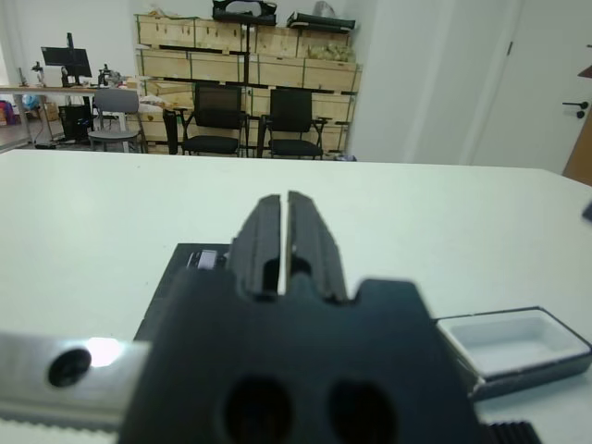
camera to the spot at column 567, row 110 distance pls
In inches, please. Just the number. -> 72.1
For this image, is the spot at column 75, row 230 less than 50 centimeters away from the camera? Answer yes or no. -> Yes.
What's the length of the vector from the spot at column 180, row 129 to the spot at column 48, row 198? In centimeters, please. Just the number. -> 232.2
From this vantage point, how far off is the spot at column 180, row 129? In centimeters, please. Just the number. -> 249.6
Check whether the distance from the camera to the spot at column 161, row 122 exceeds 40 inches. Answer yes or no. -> Yes.
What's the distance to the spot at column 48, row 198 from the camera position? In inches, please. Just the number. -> 15.7
